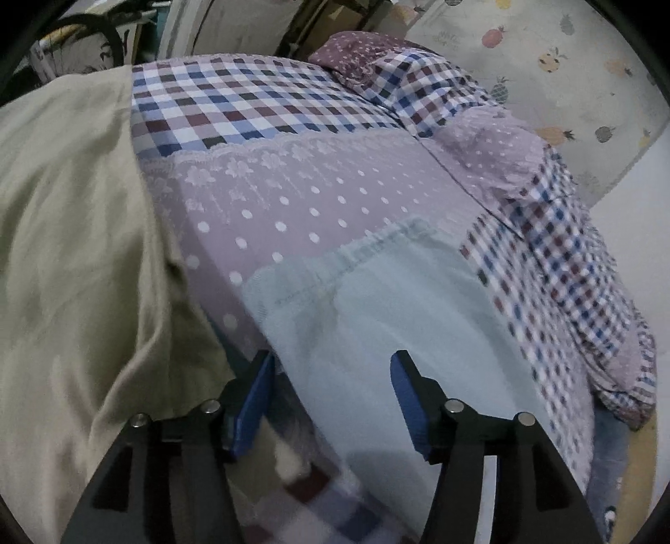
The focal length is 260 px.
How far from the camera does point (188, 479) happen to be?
0.141 ft

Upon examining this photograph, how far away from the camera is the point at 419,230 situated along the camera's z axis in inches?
11.00

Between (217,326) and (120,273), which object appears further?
(217,326)

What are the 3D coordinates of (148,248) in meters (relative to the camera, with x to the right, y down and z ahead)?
(-0.067, -0.015, 0.079)

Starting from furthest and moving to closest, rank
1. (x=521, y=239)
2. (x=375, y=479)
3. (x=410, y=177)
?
1. (x=521, y=239)
2. (x=410, y=177)
3. (x=375, y=479)

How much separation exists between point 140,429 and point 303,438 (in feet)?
0.305

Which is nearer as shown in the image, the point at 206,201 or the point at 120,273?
the point at 120,273

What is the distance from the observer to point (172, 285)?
8.6cm

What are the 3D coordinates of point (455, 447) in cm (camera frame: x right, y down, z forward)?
(3.5, 4.3, 5.5)

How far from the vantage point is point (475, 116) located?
1.412 feet

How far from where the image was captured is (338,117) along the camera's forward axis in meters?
0.347

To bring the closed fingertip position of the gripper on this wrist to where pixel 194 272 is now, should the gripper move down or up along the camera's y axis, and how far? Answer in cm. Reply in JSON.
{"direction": "up", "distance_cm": 4.5}

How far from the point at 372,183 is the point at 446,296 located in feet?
0.516

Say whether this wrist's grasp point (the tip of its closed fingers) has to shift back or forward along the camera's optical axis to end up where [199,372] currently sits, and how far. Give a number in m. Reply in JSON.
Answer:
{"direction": "back", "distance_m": 0.027}

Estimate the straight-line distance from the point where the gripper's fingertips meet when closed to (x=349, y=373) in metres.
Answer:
0.032

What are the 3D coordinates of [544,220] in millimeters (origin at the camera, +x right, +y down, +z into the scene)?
(515, -165, 444)

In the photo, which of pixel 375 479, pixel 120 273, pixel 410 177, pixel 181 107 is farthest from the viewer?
pixel 410 177

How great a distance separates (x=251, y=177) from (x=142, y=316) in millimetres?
174

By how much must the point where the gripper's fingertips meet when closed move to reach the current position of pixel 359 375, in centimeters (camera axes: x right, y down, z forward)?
(2.0, 2.1, 2.7)

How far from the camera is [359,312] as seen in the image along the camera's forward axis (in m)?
0.187

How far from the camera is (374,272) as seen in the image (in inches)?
8.50

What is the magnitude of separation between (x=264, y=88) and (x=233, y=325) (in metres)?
0.365

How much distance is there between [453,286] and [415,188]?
0.533 feet

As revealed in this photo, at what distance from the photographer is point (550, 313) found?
43.6 centimetres

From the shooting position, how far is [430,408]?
0.247 ft

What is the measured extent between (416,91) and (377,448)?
65.7 cm

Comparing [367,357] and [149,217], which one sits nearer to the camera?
[149,217]
